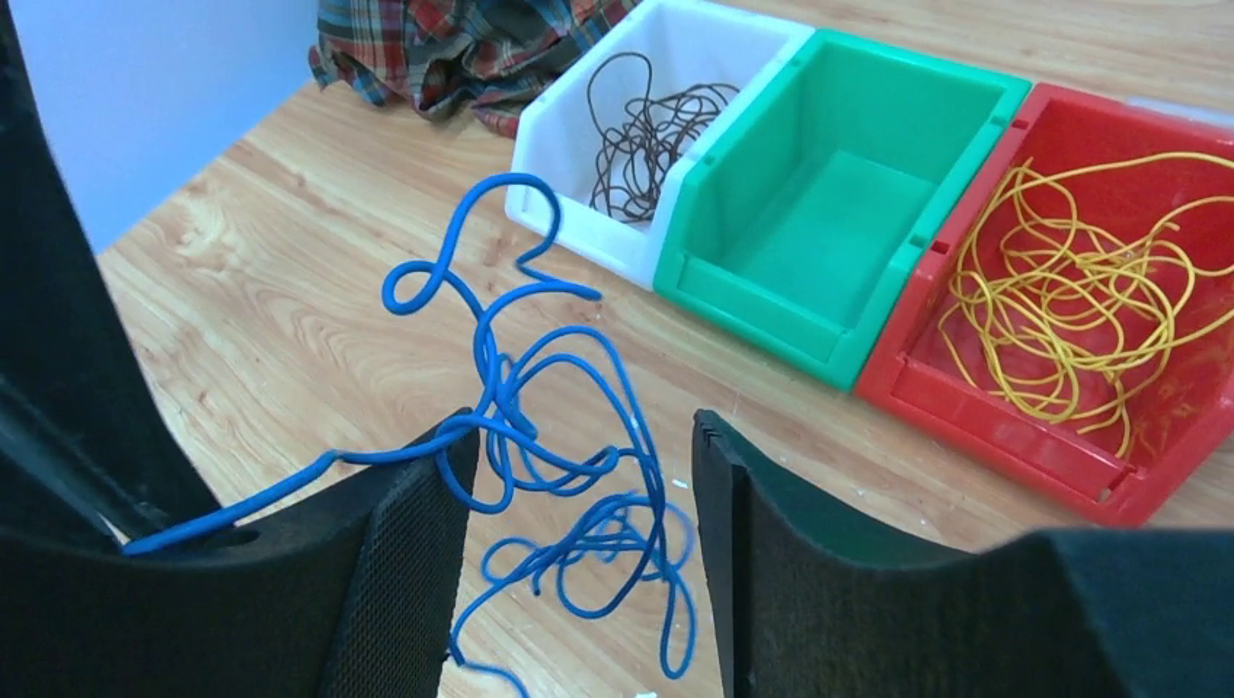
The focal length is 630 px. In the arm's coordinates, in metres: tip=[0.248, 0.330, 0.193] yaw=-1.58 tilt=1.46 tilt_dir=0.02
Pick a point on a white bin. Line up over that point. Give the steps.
White bin: pixel (709, 42)
Spot straight below the gripper: (670, 592)
Gap right in the image ~ 0.049 m
Gap up in the image ~ 0.326 m
Image right, in the arm's axes = (cos(yaw), sin(yaw)) = (cos(-1.58), sin(-1.58)) = (-0.009, -1.000)
Image up, in the arm's axes = (-sin(yaw), cos(yaw)) = (1.000, -0.009)
Move = gap right * image right + gap up * image up = 0.049 * (-0.009, -1.000) + 0.326 * (1.000, -0.009) = (0.326, -0.052) m
Goal = tip + move = (0.248, 0.330) + (0.326, -0.052) = (0.574, 0.278) m
Distance to move = sqrt(0.326**2 + (-0.052)**2) = 0.330 m
Lined up before moving (within 0.02 m)? 0.330 >= 0.02, so no
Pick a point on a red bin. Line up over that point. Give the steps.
Red bin: pixel (1077, 130)
Spot straight below the gripper: (670, 592)
Gap right in the image ~ 0.220 m
Gap up in the image ~ 0.194 m
Image right, in the arm's axes = (cos(yaw), sin(yaw)) = (cos(-1.58), sin(-1.58)) = (-0.009, -1.000)
Image up, in the arm's axes = (-sin(yaw), cos(yaw)) = (1.000, -0.009)
Move = gap right * image right + gap up * image up = 0.220 * (-0.009, -1.000) + 0.194 * (1.000, -0.009) = (0.192, -0.222) m
Goal = tip + move = (0.248, 0.330) + (0.192, -0.222) = (0.440, 0.108) m
Distance to move = sqrt(0.192**2 + (-0.222)**2) = 0.294 m
Lined up before moving (within 0.02 m)? 0.294 >= 0.02, so no
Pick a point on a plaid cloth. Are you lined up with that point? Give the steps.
Plaid cloth: pixel (430, 51)
Spot straight below the gripper: (670, 592)
Gap right in the image ~ -0.159 m
Gap up in the image ~ 0.383 m
Image right, in the arm's axes = (cos(yaw), sin(yaw)) = (cos(-1.58), sin(-1.58)) = (-0.009, -1.000)
Image up, in the arm's axes = (-sin(yaw), cos(yaw)) = (1.000, -0.009)
Move = gap right * image right + gap up * image up = -0.159 * (-0.009, -1.000) + 0.383 * (1.000, -0.009) = (0.384, 0.156) m
Goal = tip + move = (0.248, 0.330) + (0.384, 0.156) = (0.632, 0.486) m
Distance to move = sqrt(0.384**2 + 0.156**2) = 0.414 m
Lined up (within 0.02 m)? 0.414 >= 0.02, so no
